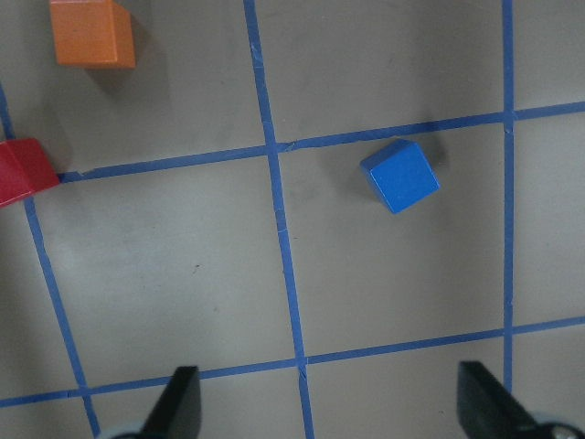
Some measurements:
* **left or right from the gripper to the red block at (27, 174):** left
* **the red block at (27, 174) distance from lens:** 37.0 centimeters
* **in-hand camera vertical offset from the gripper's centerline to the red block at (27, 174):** 7.8 centimeters up
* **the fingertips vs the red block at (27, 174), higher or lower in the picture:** lower
